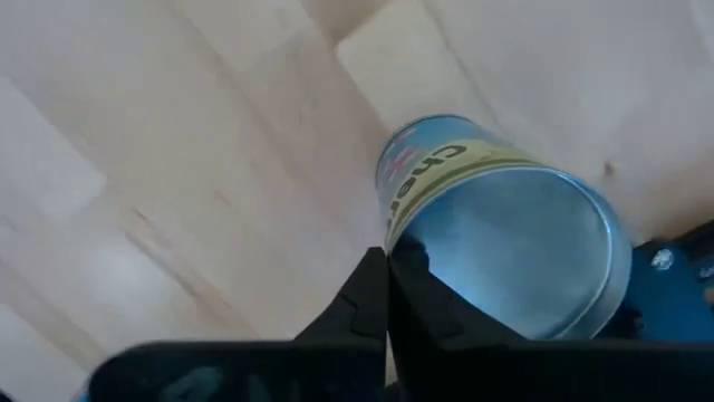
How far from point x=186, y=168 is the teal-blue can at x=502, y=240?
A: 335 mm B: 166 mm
B
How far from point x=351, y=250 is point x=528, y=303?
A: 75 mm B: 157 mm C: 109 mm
C
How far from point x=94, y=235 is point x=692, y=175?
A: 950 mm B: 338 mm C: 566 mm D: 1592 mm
B
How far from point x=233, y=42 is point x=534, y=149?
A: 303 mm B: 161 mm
B
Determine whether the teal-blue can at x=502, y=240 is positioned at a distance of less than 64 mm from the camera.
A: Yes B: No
B
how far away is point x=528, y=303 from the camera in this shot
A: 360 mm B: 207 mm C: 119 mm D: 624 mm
C
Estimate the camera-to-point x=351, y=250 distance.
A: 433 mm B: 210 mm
B
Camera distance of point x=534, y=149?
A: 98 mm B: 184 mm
B
